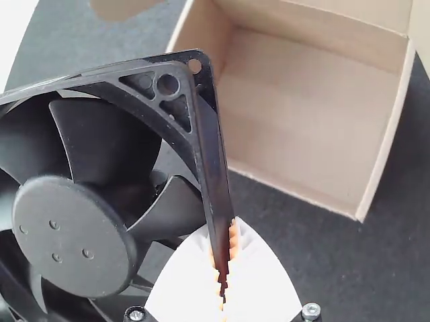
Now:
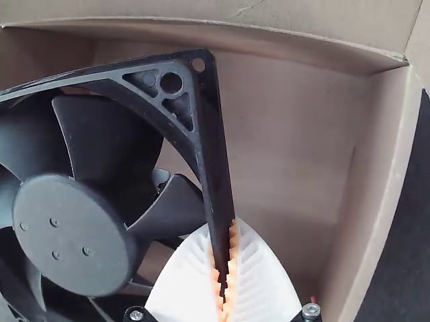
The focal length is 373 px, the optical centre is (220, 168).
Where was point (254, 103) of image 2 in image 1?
[332, 82]
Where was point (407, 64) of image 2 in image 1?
[408, 39]
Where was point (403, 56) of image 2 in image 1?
[406, 35]
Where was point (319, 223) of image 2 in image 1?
[361, 162]
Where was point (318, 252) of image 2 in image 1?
[359, 183]
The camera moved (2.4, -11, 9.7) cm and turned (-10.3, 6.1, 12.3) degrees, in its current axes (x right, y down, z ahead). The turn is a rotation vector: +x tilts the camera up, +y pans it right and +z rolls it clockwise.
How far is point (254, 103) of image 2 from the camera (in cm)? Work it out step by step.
Match in image 1: (332, 82)
Lens distortion: too large to triangulate
Depth ≈ 19.4 cm
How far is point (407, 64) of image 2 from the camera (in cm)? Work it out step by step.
Match in image 1: (408, 39)
Lens distortion: too large to triangulate
Depth ≈ 8.8 cm
